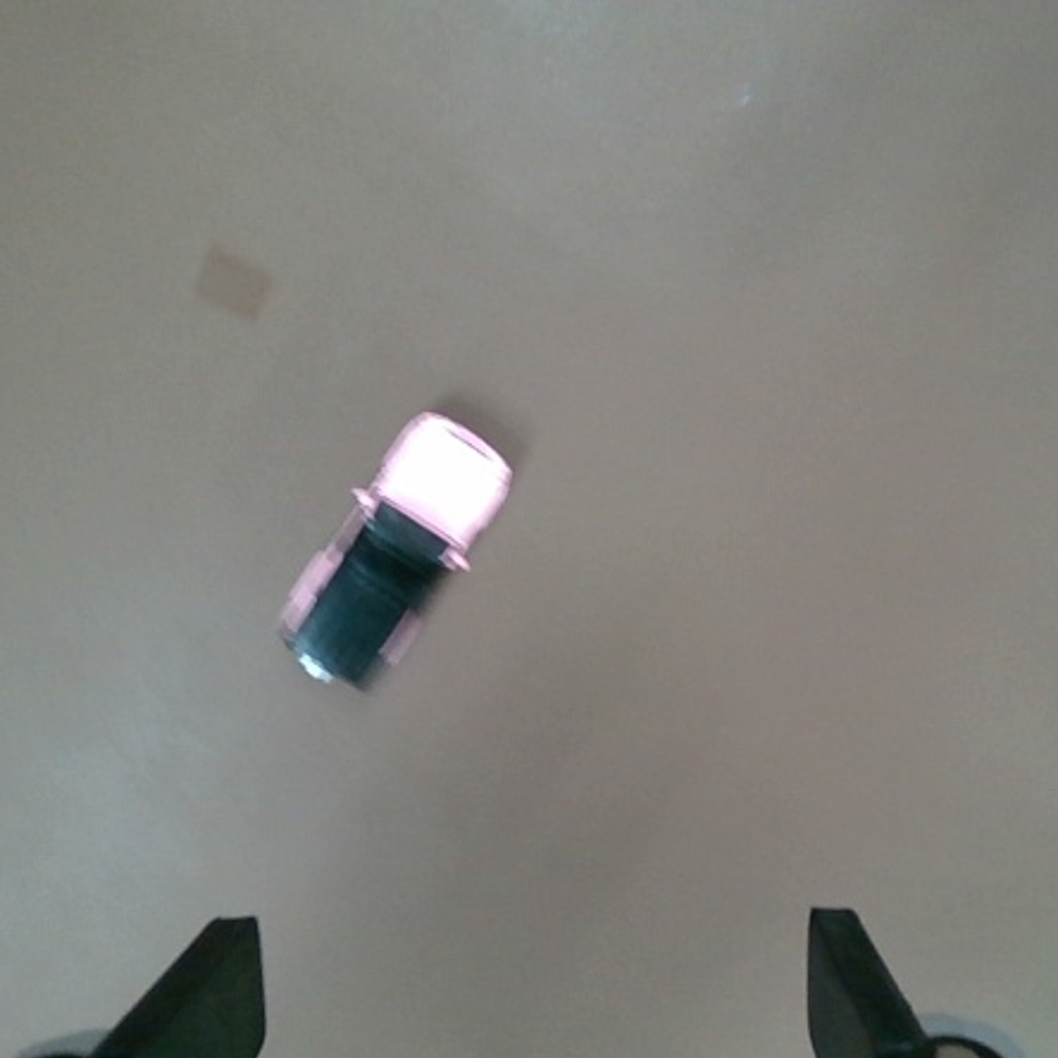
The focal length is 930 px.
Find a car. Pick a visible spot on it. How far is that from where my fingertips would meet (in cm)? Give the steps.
Where the fingertips would meet: pixel (540, 931), depth ≈ 16.4 cm
Car: pixel (349, 620), depth ≈ 42.4 cm
Forward = object depth - fingertip depth = 42.4 - 16.4 = 26.0 cm
Right of the fingertips ≈ -10.4 cm
Down from the fingertips ≈ -4.5 cm
Distance = sqrt(forward^2 + right^2 + down^2) = sqrt(26.0^2 + (-10.4)^2 + (-4.5)^2) = 28.4 cm
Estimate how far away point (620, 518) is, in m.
0.461
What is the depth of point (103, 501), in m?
0.434
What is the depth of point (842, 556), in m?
0.477
